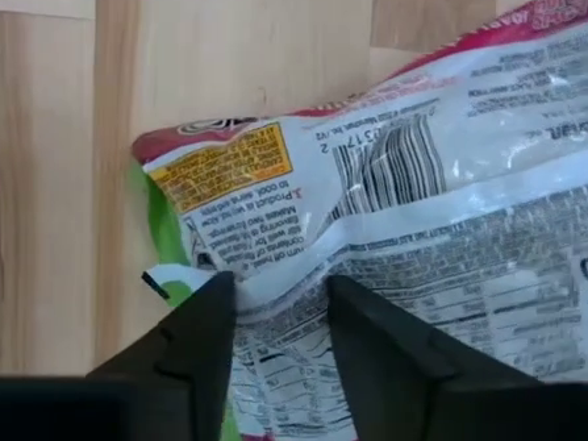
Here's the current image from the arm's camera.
Tell me how far into the scene pixel 290,310 sits, measured from the camera.
Answer:
4.4 inches
I want the depth gap: how far behind pixel 211,428 is pixel 66,50?
Answer:
1.7 inches
What depth does the camera see pixel 157,242 at?
Answer:
4.9 inches
